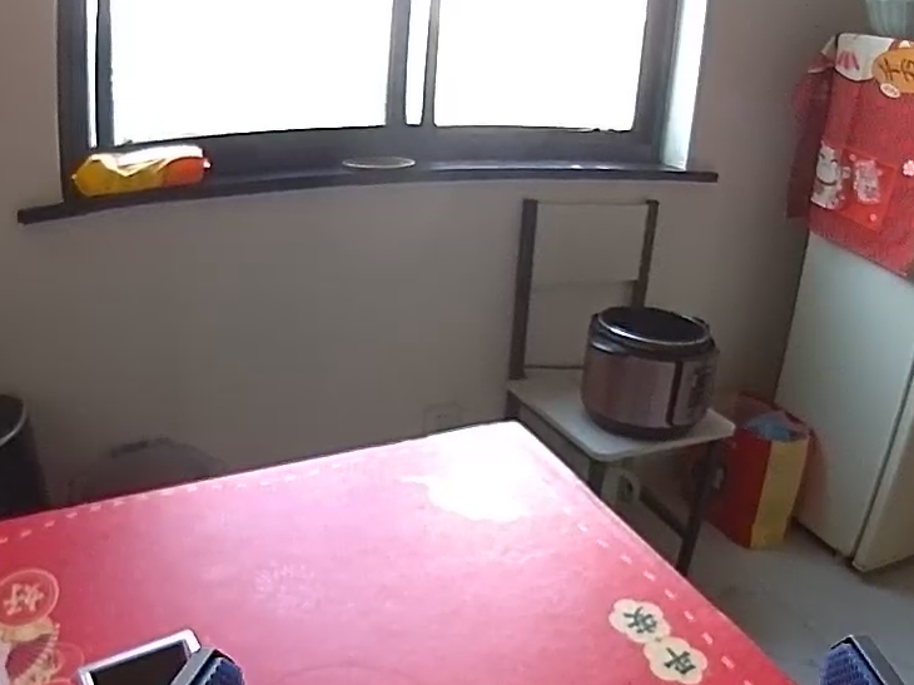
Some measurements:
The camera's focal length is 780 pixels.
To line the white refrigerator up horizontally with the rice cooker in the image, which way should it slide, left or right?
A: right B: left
B
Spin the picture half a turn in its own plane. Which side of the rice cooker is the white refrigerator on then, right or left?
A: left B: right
A
